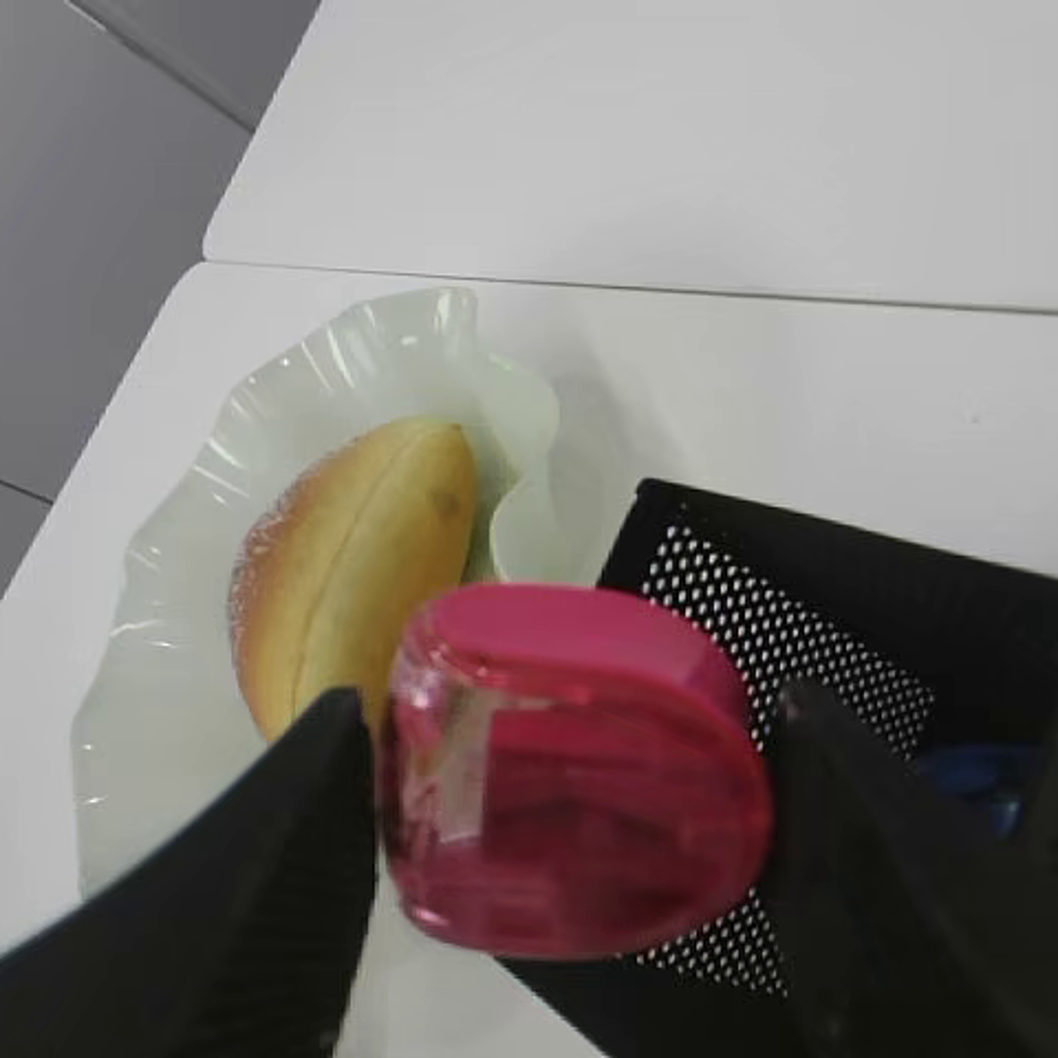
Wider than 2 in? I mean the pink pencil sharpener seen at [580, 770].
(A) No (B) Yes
A

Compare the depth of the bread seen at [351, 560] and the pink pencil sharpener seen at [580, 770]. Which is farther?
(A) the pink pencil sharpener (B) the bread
B

